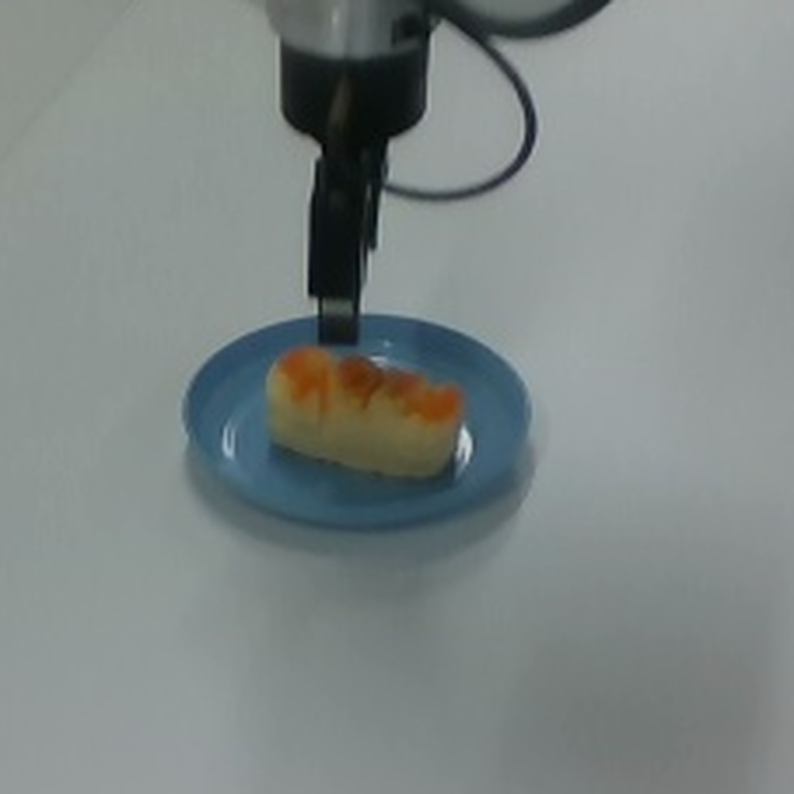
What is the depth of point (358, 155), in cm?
107.1
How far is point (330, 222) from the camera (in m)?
1.062
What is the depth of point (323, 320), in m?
1.125
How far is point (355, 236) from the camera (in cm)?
106.3
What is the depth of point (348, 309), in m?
1.109
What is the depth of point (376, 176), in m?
1.097
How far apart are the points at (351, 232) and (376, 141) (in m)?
0.048
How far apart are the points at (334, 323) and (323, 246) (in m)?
0.060
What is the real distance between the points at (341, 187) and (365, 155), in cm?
2.4
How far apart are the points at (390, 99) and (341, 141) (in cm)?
3.2
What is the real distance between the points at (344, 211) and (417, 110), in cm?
6.7
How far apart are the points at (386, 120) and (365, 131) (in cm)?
1.2
